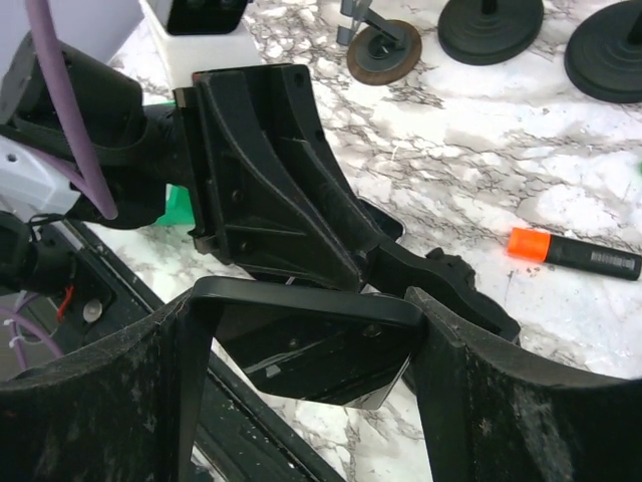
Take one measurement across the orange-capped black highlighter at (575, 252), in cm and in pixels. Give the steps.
Physical size: about 2.5 cm
Endpoints: (572, 267), (578, 240)
Apparent size = sqrt((578 - 572)^2 + (267 - 240)^2) = 28 px
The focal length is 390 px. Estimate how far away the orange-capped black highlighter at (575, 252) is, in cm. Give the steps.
Depth = focal length * physical size / apparent size = 390 * 2.5 / 28 = 34.8 cm
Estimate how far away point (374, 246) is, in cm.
20.0
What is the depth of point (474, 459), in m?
0.078
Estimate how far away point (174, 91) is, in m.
0.189
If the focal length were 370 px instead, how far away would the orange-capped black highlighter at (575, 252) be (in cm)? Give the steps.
Depth = focal length * physical size / apparent size = 370 * 2.5 / 28 = 33.0 cm
